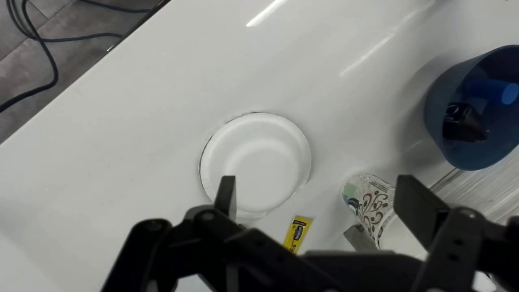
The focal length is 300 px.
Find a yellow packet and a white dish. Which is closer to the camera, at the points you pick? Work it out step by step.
Yellow packet: pixel (297, 232), depth ≈ 46.6 cm
White dish: pixel (263, 162), depth ≈ 36.6 cm
Comparison: 36.6 < 46.6
Closer to the camera: white dish
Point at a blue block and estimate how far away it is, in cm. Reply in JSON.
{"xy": [493, 91], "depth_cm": 42.0}
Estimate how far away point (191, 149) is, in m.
0.377
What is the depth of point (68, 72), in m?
1.086
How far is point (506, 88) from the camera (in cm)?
40.7
